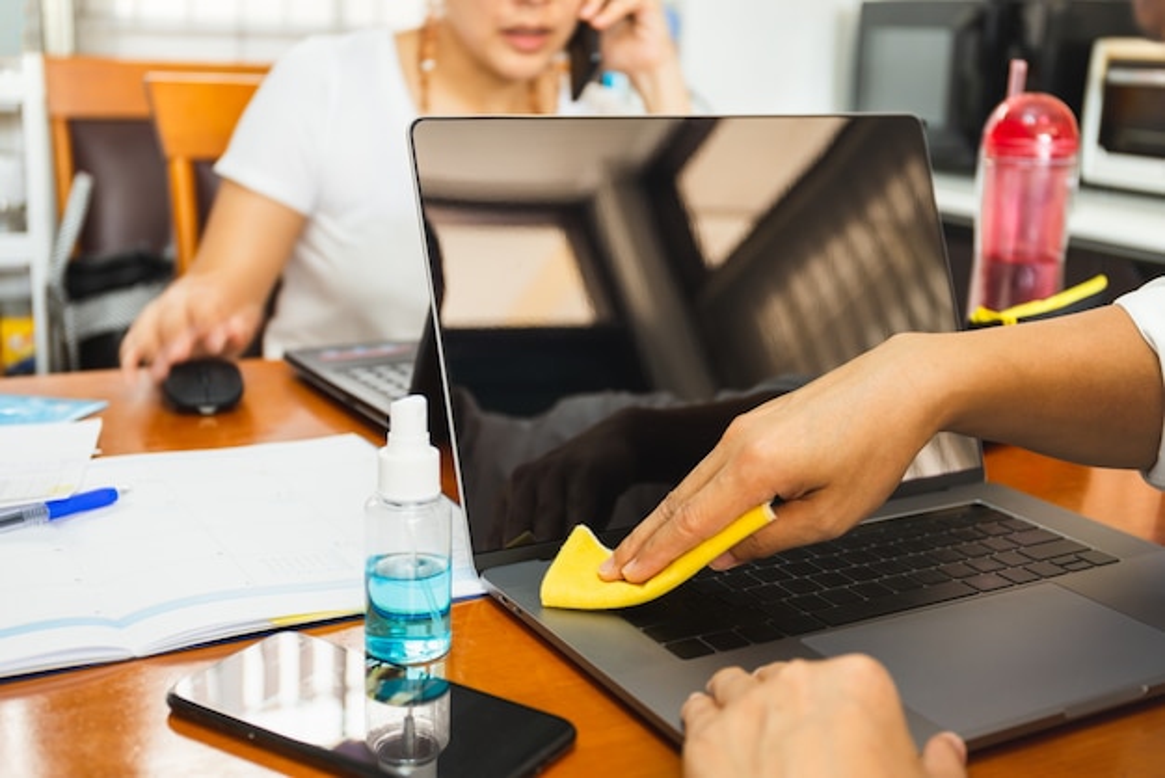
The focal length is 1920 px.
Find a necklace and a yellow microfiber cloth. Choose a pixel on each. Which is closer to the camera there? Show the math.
Necklace: at (432, 64), depth: about 190.1 cm
Yellow microfiber cloth: at (622, 594), depth: about 99.8 cm
Compare the depths: 99.8 < 190.1
Closer: yellow microfiber cloth
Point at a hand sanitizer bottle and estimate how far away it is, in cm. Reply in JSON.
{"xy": [408, 546], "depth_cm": 96.9}
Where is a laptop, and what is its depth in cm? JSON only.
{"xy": [360, 375], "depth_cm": 141.3}
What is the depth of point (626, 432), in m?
1.138
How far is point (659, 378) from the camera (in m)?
1.161
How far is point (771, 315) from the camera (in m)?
1.205
